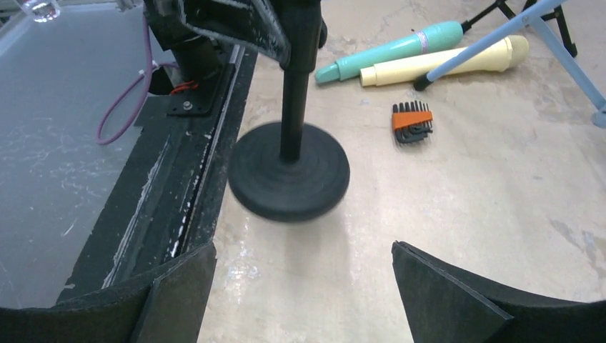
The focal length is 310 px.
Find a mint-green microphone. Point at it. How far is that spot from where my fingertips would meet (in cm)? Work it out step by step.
Where the fingertips would meet: at (303, 251), depth ≈ 14.6 cm
Mint-green microphone: at (438, 37), depth ≈ 46.5 cm
Forward = object depth - fingertip depth = 46.5 - 14.6 = 31.9 cm
Right of the fingertips ≈ 19.9 cm
Down from the fingertips ≈ -24.4 cm
Total distance = √(forward² + right² + down²) = √(31.9² + 19.9² + (-24.4)²) = 44.8 cm
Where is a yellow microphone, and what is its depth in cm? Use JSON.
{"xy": [504, 56], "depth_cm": 42.8}
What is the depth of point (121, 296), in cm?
7.8
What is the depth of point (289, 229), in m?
0.35
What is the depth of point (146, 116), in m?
0.47
